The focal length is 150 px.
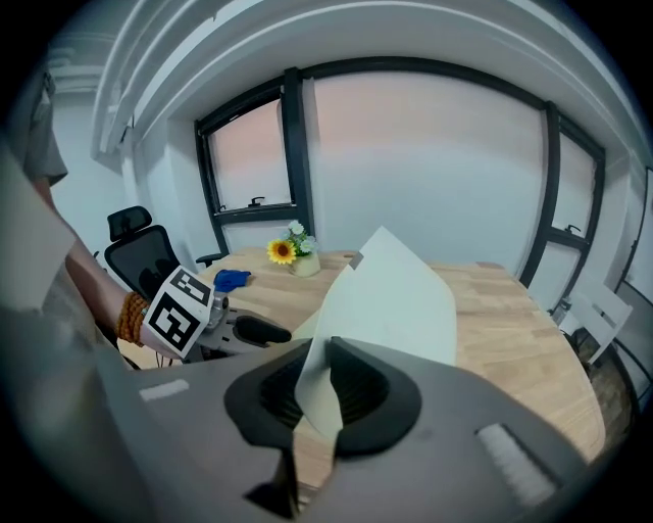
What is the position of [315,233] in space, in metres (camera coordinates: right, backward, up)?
(-0.089, -1.031, 0.194)

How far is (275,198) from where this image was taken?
3.222 ft

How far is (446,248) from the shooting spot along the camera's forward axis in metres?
0.83

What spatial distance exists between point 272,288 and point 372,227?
2.270 ft

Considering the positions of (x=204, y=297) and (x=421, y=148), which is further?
(x=421, y=148)

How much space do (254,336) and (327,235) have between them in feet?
2.80

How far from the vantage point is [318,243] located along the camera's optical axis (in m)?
1.06

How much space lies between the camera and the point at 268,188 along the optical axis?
956 millimetres

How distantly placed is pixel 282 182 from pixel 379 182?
23.81 inches

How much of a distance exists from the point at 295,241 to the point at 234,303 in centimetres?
27.2

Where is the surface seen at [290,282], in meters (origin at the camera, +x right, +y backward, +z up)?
(-0.130, -0.506, -0.070)

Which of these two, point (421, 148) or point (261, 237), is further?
point (261, 237)

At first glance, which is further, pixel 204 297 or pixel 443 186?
pixel 443 186

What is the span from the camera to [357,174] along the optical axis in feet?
2.58

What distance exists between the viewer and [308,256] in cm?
50.2

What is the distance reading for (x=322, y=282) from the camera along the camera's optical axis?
0.50 metres

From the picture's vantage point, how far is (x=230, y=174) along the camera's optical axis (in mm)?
965
